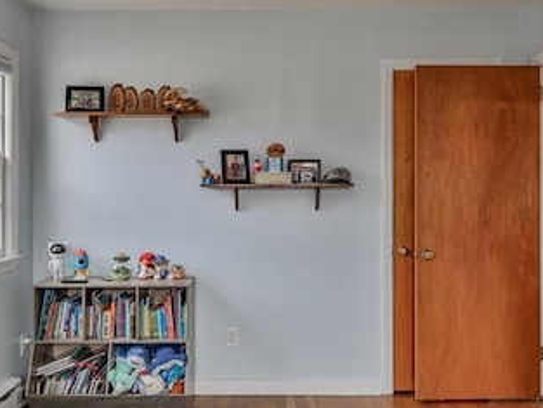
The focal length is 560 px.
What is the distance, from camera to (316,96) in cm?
365

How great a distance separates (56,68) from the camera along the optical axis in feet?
12.0

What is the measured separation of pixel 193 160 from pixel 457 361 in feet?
6.93

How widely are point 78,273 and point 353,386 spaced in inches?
75.1

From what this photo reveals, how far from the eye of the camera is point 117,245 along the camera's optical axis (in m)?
3.64

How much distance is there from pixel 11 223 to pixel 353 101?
7.41 feet

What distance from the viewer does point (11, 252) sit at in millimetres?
3325

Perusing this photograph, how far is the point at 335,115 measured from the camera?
3651 millimetres

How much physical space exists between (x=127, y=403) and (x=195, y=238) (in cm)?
109

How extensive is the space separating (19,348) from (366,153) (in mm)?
2510

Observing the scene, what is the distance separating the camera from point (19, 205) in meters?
3.44

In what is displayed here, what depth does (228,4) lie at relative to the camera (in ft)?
11.6

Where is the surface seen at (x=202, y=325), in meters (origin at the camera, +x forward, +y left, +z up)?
(3.64, 0.46, -0.80)

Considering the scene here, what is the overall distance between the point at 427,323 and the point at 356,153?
1.17 metres

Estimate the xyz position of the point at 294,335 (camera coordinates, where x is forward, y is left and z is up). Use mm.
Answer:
(3644, -149, -869)

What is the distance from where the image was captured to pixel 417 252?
11.5 feet

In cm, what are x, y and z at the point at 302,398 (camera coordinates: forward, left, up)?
(357, -20, -126)

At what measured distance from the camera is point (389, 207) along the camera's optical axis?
3.65 m
